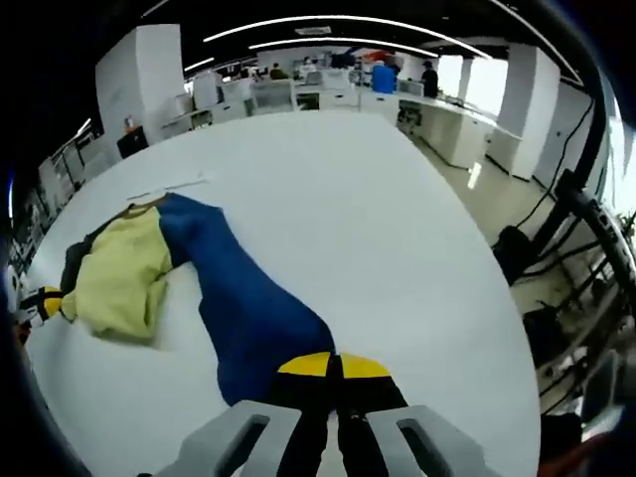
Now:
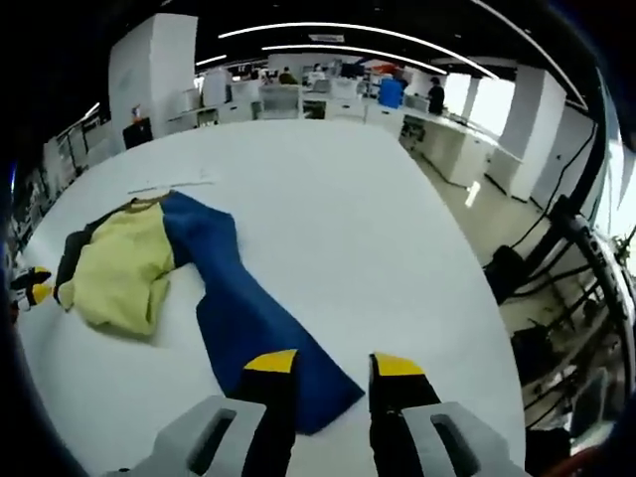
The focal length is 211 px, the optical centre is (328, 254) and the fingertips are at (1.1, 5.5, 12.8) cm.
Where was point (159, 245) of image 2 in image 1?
[157, 248]
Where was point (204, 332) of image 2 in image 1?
[210, 330]
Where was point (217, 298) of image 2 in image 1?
[216, 295]
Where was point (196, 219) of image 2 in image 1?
[193, 218]
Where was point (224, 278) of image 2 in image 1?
[222, 274]
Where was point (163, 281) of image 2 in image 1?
[160, 283]
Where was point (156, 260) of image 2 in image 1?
[153, 263]
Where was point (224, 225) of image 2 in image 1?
[220, 221]
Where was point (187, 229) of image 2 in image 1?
[184, 229]
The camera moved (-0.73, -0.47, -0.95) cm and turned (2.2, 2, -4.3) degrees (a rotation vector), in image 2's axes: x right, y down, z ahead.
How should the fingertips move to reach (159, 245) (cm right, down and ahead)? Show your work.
Same point in image 1: (157, 248)
Lens distortion: too large to triangulate
Estimated depth ~ 19.9 cm
Right of the camera ~ -20.9 cm
Down from the camera ~ -1.0 cm
Offset = (right, down, depth) - fingertips = (-20.9, -1.0, 19.9) - (1.1, 5.5, 12.8) = (-22.0, -6.5, 7.1) cm
Would closing now pinch that exact spot? no
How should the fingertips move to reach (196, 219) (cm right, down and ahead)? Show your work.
Same point in image 1: (193, 218)
Lens distortion: too large to triangulate
Estimated depth ~ 23.3 cm
Right of the camera ~ -17.2 cm
Down from the camera ~ -4.6 cm
Offset = (right, down, depth) - fingertips = (-17.2, -4.6, 23.3) - (1.1, 5.5, 12.8) = (-18.3, -10.1, 10.5) cm
Would closing now pinch that exact spot? no
